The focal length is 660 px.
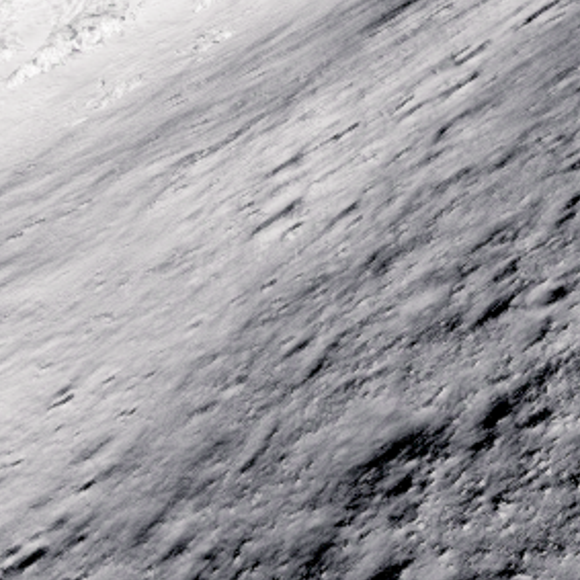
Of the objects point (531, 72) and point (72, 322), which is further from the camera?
point (72, 322)

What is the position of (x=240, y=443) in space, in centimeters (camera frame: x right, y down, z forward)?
(-83, 266, 1109)

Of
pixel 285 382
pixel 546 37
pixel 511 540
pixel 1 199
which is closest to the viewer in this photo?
pixel 511 540

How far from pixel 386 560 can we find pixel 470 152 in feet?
30.4

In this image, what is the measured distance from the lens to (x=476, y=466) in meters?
7.31

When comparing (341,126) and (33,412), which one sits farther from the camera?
(341,126)

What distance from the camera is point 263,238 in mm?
17614

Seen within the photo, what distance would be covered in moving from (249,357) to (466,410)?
6002mm

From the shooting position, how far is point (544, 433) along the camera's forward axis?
277 inches

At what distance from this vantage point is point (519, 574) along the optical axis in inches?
233

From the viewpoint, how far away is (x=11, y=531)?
13.6 m

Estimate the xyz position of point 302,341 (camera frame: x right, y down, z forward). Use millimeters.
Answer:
(251, 1012, 12426)

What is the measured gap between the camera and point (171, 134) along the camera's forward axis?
32.6m

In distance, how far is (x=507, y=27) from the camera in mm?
18019

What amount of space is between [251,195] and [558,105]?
32.4 feet

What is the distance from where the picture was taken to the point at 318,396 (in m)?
10.6

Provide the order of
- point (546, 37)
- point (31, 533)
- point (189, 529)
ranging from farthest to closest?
point (546, 37)
point (31, 533)
point (189, 529)

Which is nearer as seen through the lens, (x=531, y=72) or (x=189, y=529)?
(x=189, y=529)

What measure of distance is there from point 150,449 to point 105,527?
1.76m

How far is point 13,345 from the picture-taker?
21.7 meters

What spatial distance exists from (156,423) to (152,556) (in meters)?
3.80

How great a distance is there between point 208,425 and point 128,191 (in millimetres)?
17906

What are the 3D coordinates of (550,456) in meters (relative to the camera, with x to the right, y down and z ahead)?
(2.76, 1.77, 6.76)
